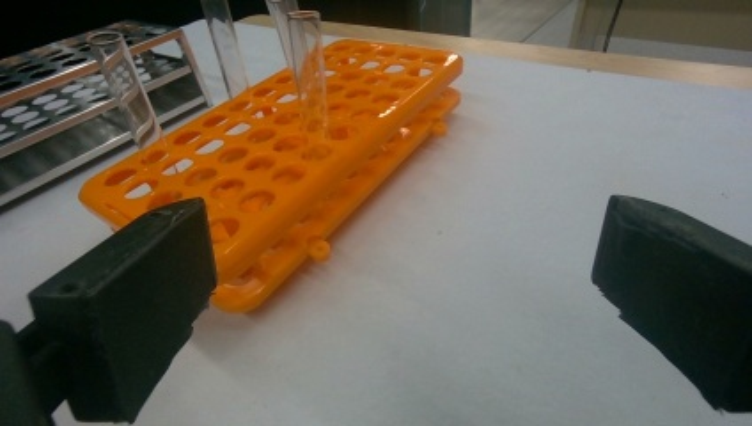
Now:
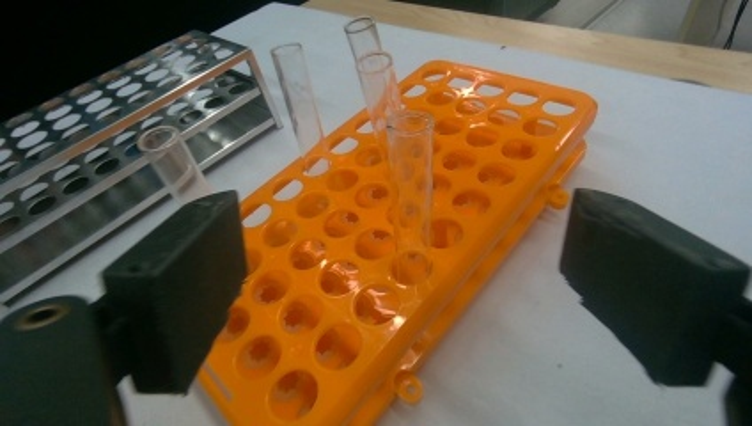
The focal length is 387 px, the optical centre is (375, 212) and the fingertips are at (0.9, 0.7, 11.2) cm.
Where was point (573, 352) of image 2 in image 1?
[450, 223]
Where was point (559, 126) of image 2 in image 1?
[434, 72]
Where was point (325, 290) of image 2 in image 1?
[248, 172]
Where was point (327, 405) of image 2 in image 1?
[248, 231]
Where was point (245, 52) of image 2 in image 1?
[177, 31]
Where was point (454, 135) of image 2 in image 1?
[355, 80]
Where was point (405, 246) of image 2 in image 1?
[312, 142]
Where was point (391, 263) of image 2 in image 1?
[301, 152]
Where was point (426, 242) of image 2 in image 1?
[329, 137]
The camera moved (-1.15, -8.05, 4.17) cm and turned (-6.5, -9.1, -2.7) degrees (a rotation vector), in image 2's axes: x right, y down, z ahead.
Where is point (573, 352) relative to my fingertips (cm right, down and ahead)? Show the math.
Match in image 1: (450, 223)
Lens distortion: small
With the camera's turn undone = (450, 223) rotated by (6.5, 9.1, 2.7) degrees = (517, 184)
Disparity in y = 184 - 352 = -168 px
Pixels from centre = 184 - 212 = -28 px
Depth = (focal length · move down - pixels from centre · move ahead) / disparity = (387 · (-8.05) - (-28) · 4.17) / (-168) = (-3115.35 - (-116.76)) / (-168) = -2998.59 / (-168) = 17.8 cm
Right of the camera = (x - centre x) · depth / focal length = (573 - 375) · 17.8 / 387 = 9.1 cm
Down from the camera = (y - centre y) · depth / focal length = (352 - 212) · 17.8 / 387 = 6.4 cm
Offset = (right, down, depth) - fingertips = (9.1, 6.4, 17.8) - (0.9, 0.7, 11.2) = (8.2, 5.7, 6.6) cm
Is that point where the fingertips would close? no
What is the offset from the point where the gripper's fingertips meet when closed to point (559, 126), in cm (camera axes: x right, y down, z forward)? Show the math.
Match in image 1: (434, 72)
Lens distortion: small
With the camera's turn undone = (434, 72) rotated by (6.5, 9.1, 2.7) degrees = (512, 18)
Disparity in y = 18 - 126 = -108 px
Pixels from centre = 18 - 212 = -194 px
Depth = (focal length · move down - pixels from centre · move ahead) / disparity = (387 · (-8.05) - (-194) · 4.17) / (-108) = (-3115.35 - (-808.98)) / (-108) = -2306.37 / (-108) = 21.4 cm
Right of the camera = (x - centre x) · depth / focal length = (559 - 375) · 21.4 / 387 = 10.2 cm
Down from the camera = (y - centre y) · depth / focal length = (126 - 212) · 21.4 / 387 = -4.8 cm
Offset = (right, down, depth) - fingertips = (10.2, -4.8, 21.4) - (0.9, 0.7, 11.2) = (9.3, -5.5, 10.2) cm
Is that point where the fingertips would close? no
